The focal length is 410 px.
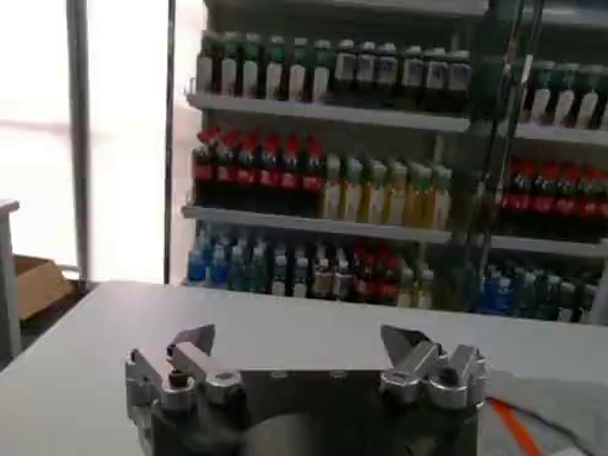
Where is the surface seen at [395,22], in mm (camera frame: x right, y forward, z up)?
(325, 1492, 734)

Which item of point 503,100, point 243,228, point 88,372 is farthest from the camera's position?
point 243,228

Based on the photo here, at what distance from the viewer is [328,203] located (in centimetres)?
135.0

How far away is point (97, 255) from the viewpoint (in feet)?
6.754

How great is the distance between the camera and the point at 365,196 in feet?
4.466

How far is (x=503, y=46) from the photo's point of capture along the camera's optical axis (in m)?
1.180

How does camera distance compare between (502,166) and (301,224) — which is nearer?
(502,166)

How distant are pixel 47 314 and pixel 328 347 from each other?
1886 mm

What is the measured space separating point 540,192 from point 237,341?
49.42 inches

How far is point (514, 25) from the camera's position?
44.59 inches

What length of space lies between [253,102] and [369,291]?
72.9 centimetres

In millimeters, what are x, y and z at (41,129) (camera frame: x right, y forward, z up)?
(-1280, 1901, 480)

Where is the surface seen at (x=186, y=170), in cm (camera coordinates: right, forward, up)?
(-40.1, 136.7, 19.5)

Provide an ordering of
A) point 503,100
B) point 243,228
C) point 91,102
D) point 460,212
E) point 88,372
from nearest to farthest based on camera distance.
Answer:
1. point 88,372
2. point 503,100
3. point 460,212
4. point 243,228
5. point 91,102

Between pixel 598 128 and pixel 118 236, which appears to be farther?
pixel 118 236

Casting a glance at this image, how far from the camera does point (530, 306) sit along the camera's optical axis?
4.739ft

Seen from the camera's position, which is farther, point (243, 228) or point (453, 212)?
point (243, 228)

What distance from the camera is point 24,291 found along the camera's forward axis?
66.50 inches

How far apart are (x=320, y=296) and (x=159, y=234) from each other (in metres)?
1.029

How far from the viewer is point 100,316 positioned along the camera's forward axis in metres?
0.494

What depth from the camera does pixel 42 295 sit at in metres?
1.776

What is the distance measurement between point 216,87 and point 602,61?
142.6 cm

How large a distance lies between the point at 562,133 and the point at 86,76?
6.282 ft
